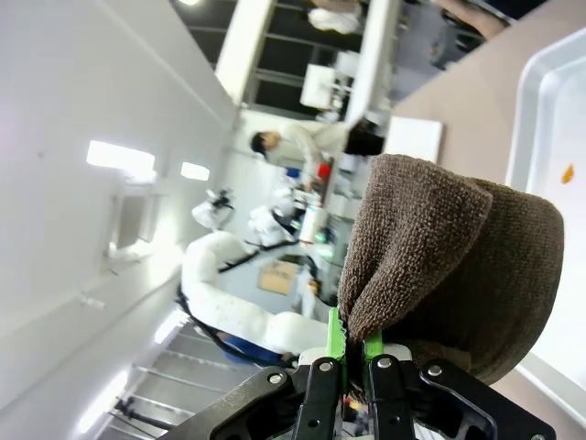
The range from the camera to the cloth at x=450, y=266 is 0.10m.
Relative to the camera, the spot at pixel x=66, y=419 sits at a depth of 2.02m.
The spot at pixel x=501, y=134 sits 0.40m from the camera.
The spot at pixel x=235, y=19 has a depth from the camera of 5.36m.
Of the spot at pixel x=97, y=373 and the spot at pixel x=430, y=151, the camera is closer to the spot at pixel x=430, y=151.
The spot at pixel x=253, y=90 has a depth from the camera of 6.13m.
